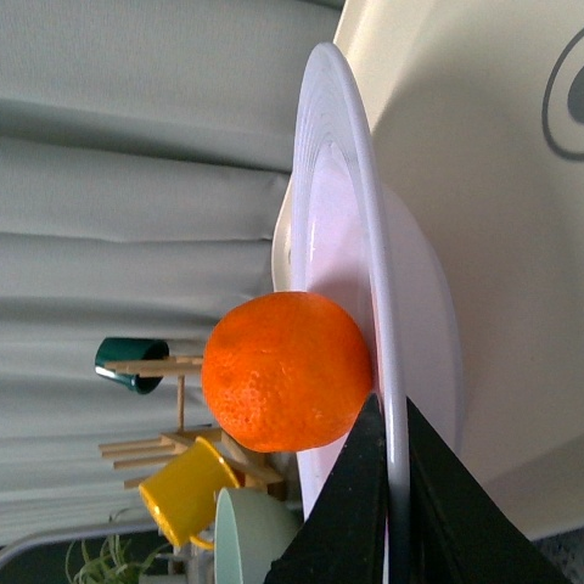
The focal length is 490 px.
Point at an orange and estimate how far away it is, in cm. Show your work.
Location: (286, 371)
Endpoints: (201, 376), (371, 367)
Span in pixels = √((371 − 201)² + (376 − 367)²) = 170 px
True span ≈ 5.5 cm
Depth = focal length × true span ÷ span in pixels = 490 × 5.5 ÷ 170 = 15.9 cm
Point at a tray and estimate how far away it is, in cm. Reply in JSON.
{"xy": [577, 305], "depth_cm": 11.7}
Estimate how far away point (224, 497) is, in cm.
35.6
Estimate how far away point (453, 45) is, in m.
0.171
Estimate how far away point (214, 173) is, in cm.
39.2
